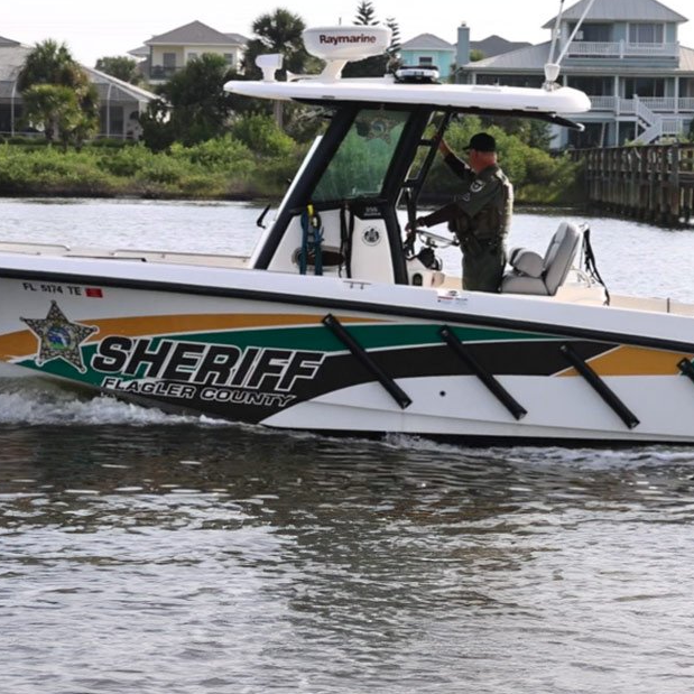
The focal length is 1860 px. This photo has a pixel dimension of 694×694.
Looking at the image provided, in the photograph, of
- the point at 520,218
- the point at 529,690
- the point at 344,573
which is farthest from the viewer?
the point at 520,218

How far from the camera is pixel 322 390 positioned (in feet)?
40.3

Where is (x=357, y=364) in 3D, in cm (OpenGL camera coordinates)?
(7, -12, -1210)

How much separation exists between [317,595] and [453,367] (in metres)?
3.38

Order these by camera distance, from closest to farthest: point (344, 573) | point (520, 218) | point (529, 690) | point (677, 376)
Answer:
point (529, 690)
point (344, 573)
point (677, 376)
point (520, 218)

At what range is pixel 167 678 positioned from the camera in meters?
7.56

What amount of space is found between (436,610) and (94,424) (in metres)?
4.98

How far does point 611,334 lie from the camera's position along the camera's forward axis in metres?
11.8

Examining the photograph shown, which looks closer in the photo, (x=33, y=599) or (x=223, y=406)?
(x=33, y=599)

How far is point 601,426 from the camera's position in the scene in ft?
39.5

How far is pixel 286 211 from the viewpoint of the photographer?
12554 millimetres

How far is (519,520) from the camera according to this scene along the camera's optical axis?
10780 millimetres

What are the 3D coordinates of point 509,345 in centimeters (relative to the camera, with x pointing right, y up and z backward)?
(104, 1, -1193)

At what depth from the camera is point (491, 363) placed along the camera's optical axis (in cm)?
1199

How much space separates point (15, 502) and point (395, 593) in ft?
9.40

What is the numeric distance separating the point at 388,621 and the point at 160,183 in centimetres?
6371

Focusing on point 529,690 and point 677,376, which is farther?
point 677,376

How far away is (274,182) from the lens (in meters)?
69.6

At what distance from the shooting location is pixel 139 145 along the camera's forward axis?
251 feet

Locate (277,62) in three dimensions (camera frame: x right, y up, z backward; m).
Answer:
(-0.48, 1.97, -12.82)

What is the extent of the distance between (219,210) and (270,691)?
55317 millimetres

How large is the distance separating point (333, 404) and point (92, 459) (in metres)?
1.61
